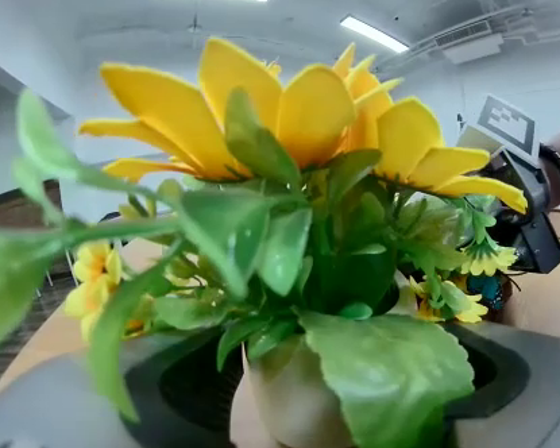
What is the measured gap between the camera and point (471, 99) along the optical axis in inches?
83.64

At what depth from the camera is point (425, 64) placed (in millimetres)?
2672

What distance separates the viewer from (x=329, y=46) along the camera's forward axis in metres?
2.717

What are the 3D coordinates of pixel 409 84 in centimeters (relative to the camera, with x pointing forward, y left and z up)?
(314.5, -255.0, 299.9)

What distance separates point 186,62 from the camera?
2.484 metres

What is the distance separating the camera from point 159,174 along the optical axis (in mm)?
2817

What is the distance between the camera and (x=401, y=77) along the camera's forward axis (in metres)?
3.248

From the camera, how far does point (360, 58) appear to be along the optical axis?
2.968 meters

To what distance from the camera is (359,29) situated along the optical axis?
1801 mm

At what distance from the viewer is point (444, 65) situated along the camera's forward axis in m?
2.350
